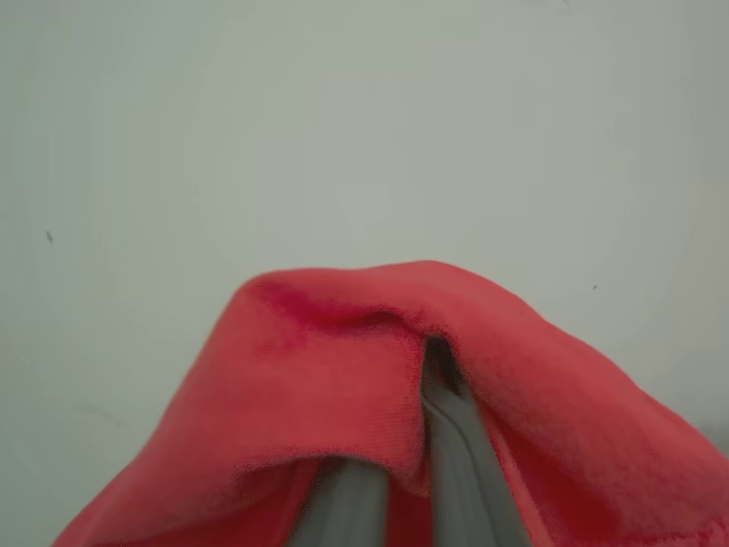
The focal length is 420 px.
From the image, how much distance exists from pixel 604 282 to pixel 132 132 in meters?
0.46

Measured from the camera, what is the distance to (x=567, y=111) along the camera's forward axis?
1.255 feet

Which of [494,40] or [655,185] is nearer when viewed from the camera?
[494,40]

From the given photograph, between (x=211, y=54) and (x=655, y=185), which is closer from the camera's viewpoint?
(x=211, y=54)

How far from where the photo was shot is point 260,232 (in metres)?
0.37

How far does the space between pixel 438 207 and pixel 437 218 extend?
0.01 meters

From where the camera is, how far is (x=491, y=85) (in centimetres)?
36.7

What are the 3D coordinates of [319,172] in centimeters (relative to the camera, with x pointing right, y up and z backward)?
(-3.7, 8.4, -36.4)

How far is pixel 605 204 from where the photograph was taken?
41.4 centimetres

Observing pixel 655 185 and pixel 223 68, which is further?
pixel 655 185

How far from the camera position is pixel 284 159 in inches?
14.05

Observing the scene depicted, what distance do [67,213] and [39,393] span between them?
15.5 centimetres

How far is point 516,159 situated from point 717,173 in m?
0.26

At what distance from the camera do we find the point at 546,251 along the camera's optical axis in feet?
1.37

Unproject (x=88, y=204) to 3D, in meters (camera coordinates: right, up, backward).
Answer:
(-0.206, 0.051, -0.342)

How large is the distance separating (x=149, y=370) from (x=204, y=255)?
0.373 feet

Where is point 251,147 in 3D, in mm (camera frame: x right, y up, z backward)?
(-88, 99, -352)

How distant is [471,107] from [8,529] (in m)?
0.57

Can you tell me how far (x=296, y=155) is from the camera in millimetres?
358

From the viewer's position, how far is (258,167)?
0.36 meters

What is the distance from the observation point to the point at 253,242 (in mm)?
369
